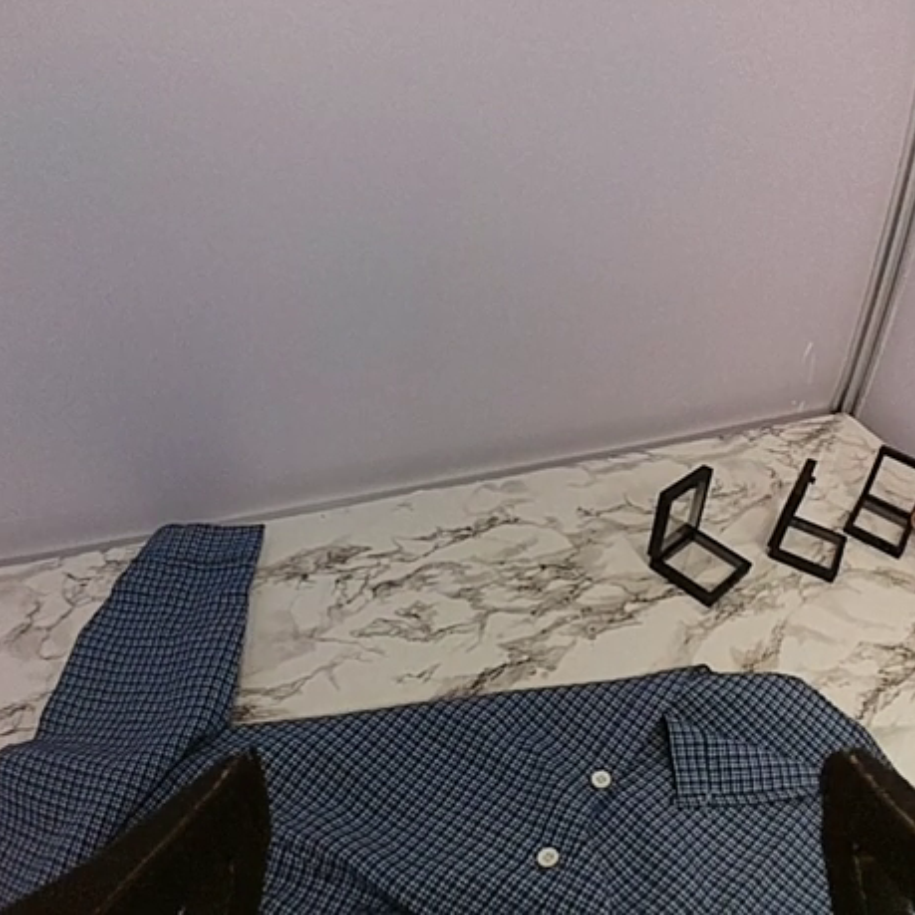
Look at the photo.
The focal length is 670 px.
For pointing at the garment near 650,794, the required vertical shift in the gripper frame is down.
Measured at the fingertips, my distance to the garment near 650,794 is 14 inches.
